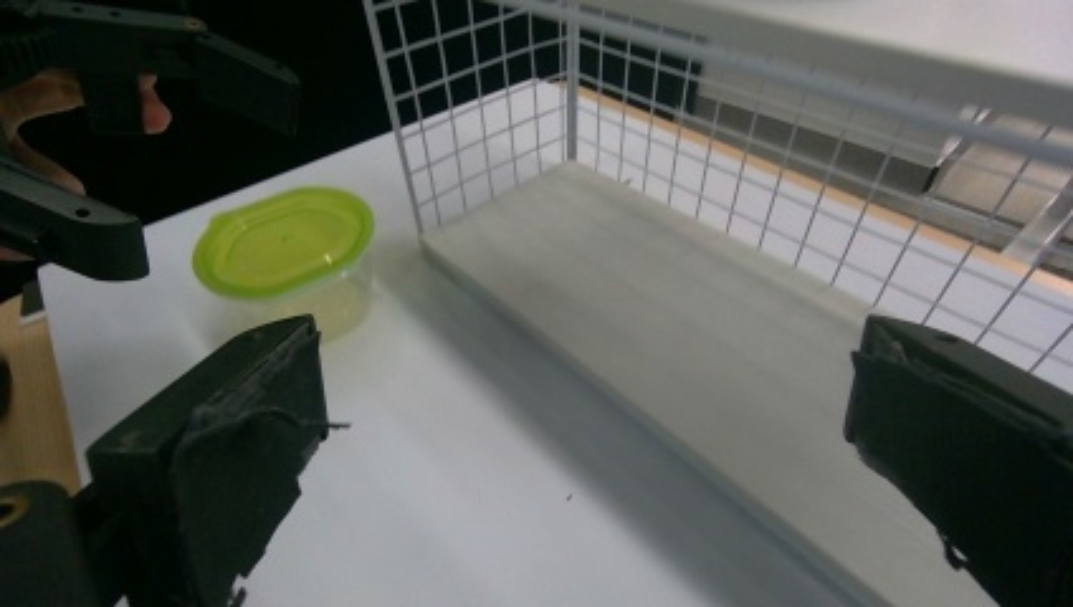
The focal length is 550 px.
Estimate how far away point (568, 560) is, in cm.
24.3
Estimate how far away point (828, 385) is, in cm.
28.2
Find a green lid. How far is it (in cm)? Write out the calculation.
Location: (282, 244)
Edges: (195, 272), (370, 214)
Size in the image = √((370 − 195)² + (272 − 214)²) = 184 px
Real size ≈ 10.2 cm
Distance from the camera = focal length × real size / size in the image = 550 × 10.2 / 184 = 30.5 cm
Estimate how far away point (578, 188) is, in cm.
42.9
